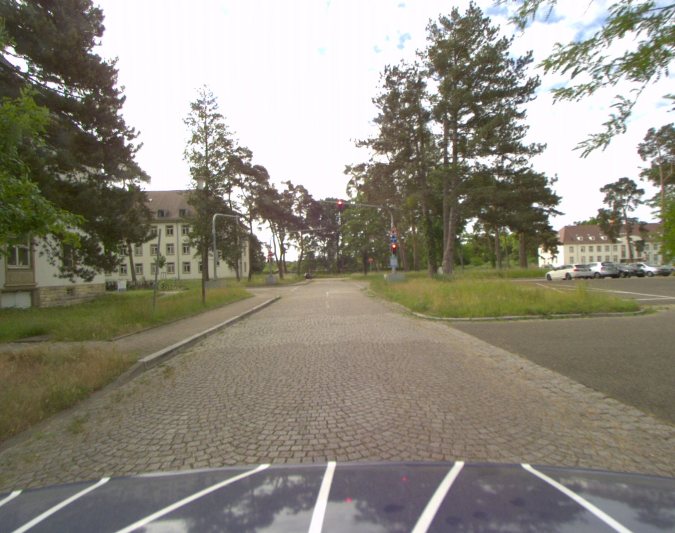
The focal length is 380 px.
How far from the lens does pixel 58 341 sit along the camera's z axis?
27.3 ft

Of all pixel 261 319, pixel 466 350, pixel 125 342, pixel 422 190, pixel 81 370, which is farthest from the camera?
pixel 422 190

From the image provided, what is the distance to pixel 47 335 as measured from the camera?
908 cm

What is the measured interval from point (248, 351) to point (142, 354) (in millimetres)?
2129

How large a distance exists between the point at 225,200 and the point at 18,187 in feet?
132

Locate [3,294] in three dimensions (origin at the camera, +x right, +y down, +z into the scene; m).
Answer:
(-18.93, 1.61, 21.03)

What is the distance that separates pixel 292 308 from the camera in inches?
669

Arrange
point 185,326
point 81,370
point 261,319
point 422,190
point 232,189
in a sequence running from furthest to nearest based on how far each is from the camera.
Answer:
1. point 232,189
2. point 422,190
3. point 261,319
4. point 185,326
5. point 81,370

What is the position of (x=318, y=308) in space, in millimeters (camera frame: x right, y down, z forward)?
(-852, 1825, 16077)

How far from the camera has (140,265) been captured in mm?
69936

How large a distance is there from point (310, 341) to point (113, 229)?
13.1 m

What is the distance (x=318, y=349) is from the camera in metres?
7.85

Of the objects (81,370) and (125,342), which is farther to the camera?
(125,342)

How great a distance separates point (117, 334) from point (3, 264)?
13.5 feet

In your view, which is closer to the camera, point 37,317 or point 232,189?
point 37,317

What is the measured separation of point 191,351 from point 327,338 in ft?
10.2

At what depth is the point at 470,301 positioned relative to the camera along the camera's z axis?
13.5 meters

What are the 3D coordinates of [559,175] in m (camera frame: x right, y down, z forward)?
(14.94, -6.15, 25.83)

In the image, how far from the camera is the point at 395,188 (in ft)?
97.4

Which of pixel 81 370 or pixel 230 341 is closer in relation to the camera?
pixel 81 370

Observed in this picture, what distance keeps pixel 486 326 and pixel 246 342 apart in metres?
6.70

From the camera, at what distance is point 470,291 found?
48.2 feet

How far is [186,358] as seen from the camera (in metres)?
7.75
